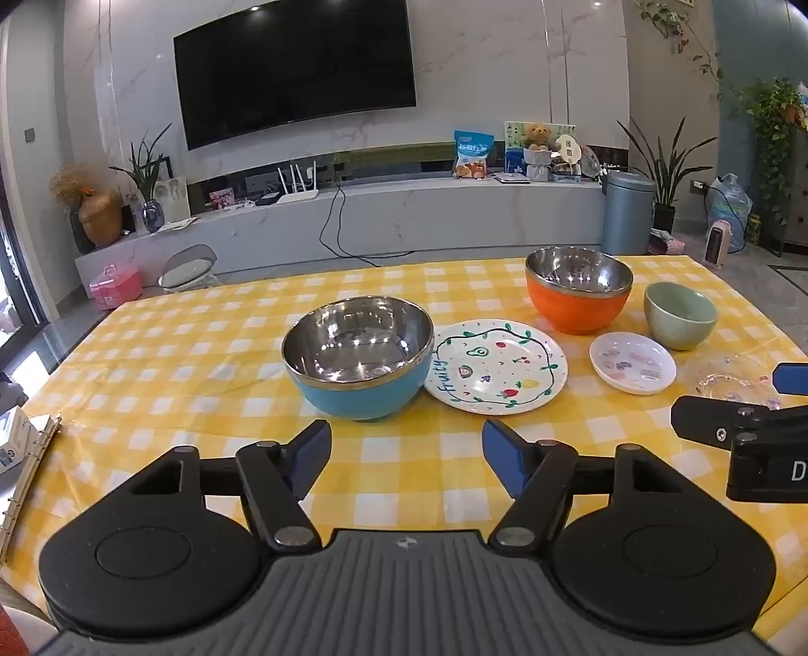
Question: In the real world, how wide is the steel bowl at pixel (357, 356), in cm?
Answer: around 11.9cm

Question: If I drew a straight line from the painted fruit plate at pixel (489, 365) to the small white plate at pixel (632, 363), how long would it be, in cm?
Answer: around 15.8cm

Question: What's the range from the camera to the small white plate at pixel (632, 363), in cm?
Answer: around 34.5cm

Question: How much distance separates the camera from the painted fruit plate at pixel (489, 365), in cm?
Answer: around 36.2cm

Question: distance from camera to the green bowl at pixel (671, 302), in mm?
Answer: around 381mm

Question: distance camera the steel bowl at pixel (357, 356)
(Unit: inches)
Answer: around 13.5in

